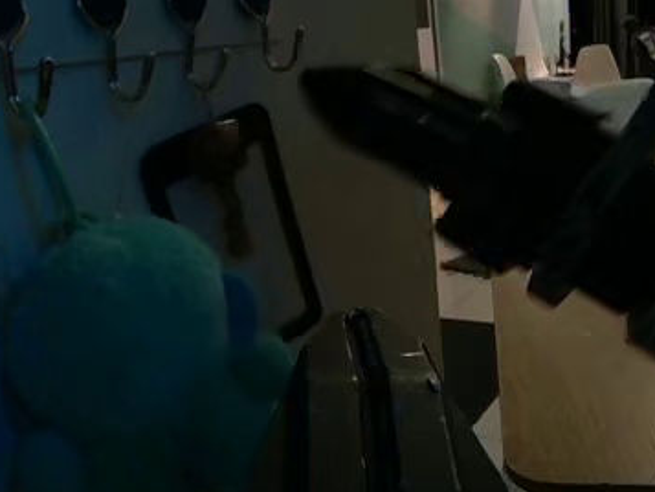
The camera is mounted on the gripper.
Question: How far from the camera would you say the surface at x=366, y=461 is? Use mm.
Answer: 79

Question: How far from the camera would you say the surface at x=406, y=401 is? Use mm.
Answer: 87

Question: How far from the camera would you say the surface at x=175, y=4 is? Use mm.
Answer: 269

